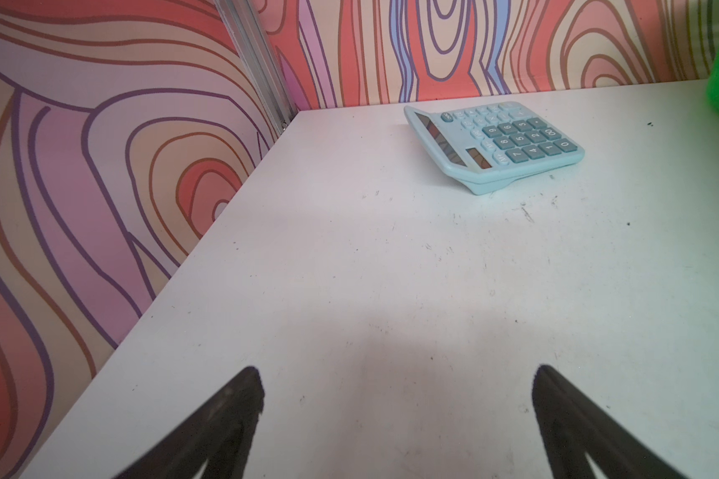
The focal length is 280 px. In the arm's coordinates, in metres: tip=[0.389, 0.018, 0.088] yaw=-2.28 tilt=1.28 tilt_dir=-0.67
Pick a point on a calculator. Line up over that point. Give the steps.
Calculator: at (492, 144)
Going straight down, the gripper lands at: (414, 442)
Offset right in the image ≈ 0.089 m
Offset up in the image ≈ 0.205 m
Image right, in the arm's axes = (cos(yaw), sin(yaw)) = (cos(-2.28), sin(-2.28)) = (-0.651, -0.759)
Image up, in the arm's axes = (-sin(yaw), cos(yaw)) = (0.759, -0.651)
Move = offset right * image right + offset up * image up = 0.089 * (-0.651, -0.759) + 0.205 * (0.759, -0.651) = (0.098, -0.201) m
New position = tip + move = (0.389, 0.018) + (0.098, -0.201) = (0.487, -0.183) m
Length of the move = sqrt(0.098^2 + (-0.201)^2) = 0.224 m
Lined up to begin with (within 0.02 m)? 0.224 >= 0.02, so no
